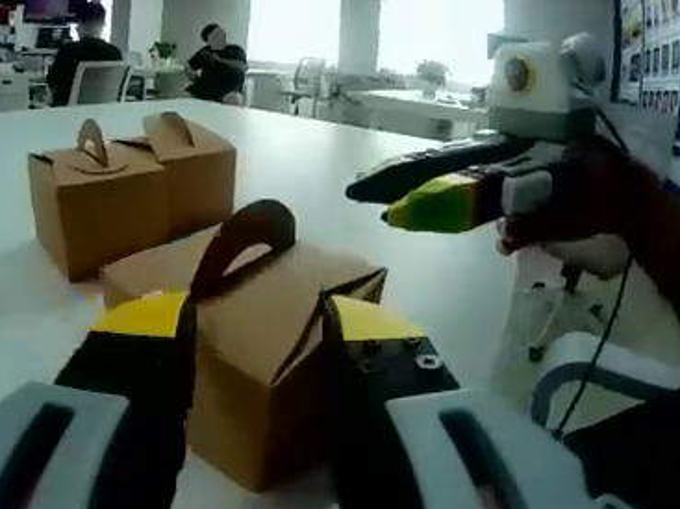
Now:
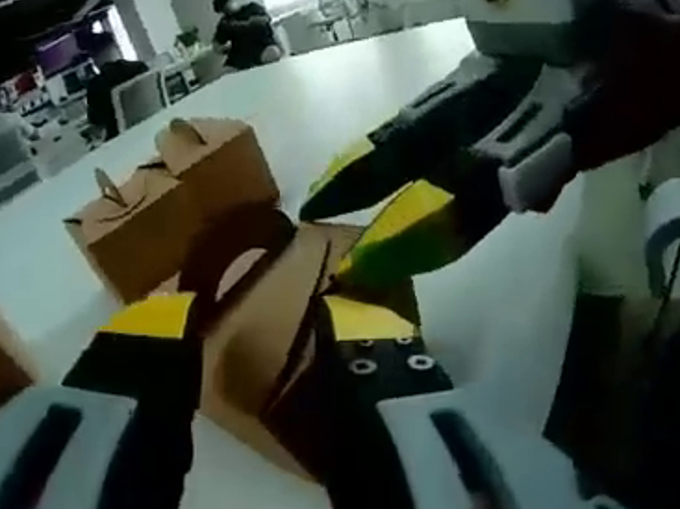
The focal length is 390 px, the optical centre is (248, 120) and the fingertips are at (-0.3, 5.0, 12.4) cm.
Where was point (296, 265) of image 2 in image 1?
[294, 272]
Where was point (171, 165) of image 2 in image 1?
[157, 150]
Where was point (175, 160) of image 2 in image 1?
[161, 147]
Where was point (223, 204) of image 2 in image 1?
[187, 209]
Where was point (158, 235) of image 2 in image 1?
[122, 212]
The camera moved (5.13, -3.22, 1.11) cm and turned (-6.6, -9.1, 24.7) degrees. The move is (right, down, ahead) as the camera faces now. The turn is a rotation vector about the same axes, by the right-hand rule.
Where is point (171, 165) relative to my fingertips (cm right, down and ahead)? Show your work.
In image 1: (157, 150)
Lens distortion: small
Without the rotation = (157, 150) rotated by (6.6, 9.1, -24.7) degrees = (230, 127)
Shift in x = 230 - 171 = 59 px
Pixels from centre = 230 - 248 = -18 px
Depth = (focal length × move right - pixels from centre × move ahead) / shift = (390 × 5.13 - (-18) × 1.11) / 59 = (2000.7 - (-19.98)) / 59 = 2020.68 / 59 = 34.2 cm
Right of the camera ≈ -6.9 cm
Down from the camera ≈ 4.1 cm
Offset = (right, down, depth) - fingertips = (-6.9, 4.1, 34.2) - (-0.3, 5.0, 12.4) = (-6.6, -0.9, 21.8) cm
Between the fingers? no
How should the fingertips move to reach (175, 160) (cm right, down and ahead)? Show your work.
In image 1: (161, 147)
Lens distortion: small
Without the rotation = (161, 147) rotated by (6.6, 9.1, -24.7) degrees = (232, 123)
Shift in x = 232 - 175 = 57 px
Pixels from centre = 232 - 248 = -16 px
Depth = (focal length × move right - pixels from centre × move ahead) / shift = (390 × 5.13 - (-16) × 1.11) / 57 = (2000.7 - (-17.76)) / 57 = 2018.46 / 57 = 35.4 cm
Right of the camera ≈ -6.8 cm
Down from the camera ≈ 3.7 cm
Offset = (right, down, depth) - fingertips = (-6.8, 3.7, 35.4) - (-0.3, 5.0, 12.4) = (-6.5, -1.3, 23.0) cm
Between the fingers? no
